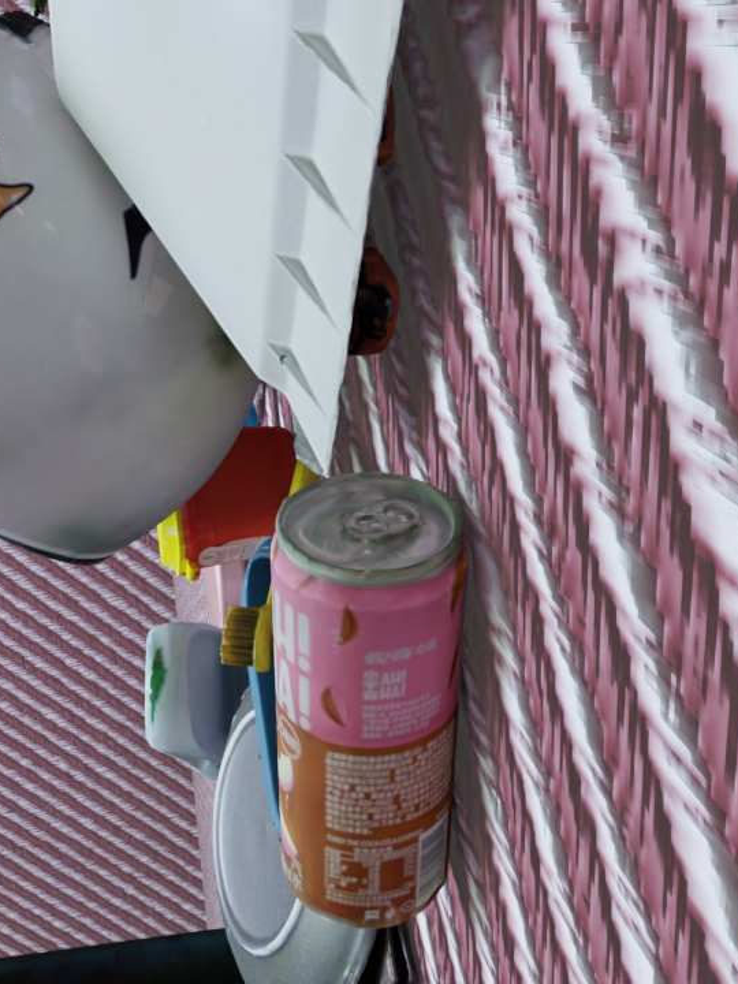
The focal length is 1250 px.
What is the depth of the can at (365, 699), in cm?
39.7
